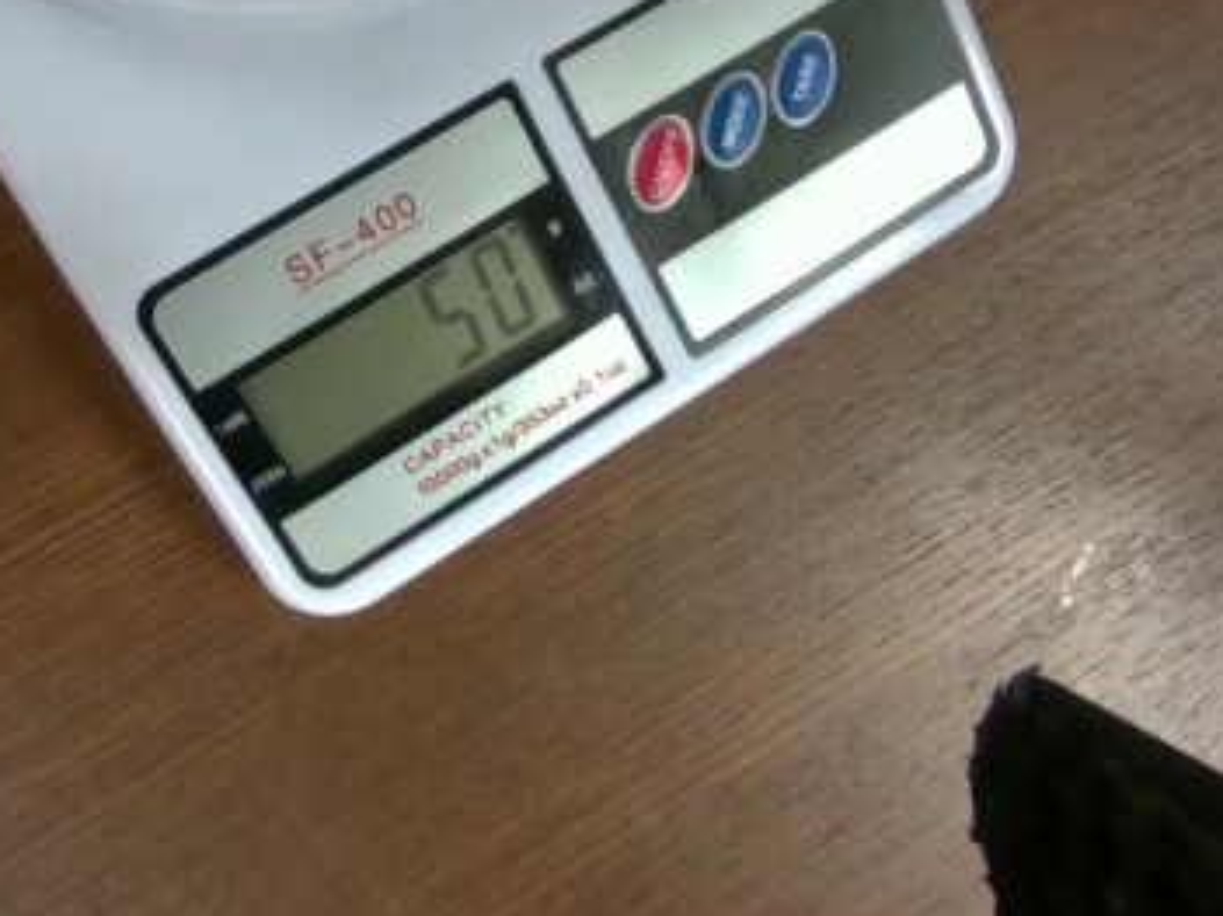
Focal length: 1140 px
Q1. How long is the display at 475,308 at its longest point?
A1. around 5 centimeters

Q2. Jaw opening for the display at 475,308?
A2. I'd say 2 centimeters.

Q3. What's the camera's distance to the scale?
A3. Maybe 18 centimeters.

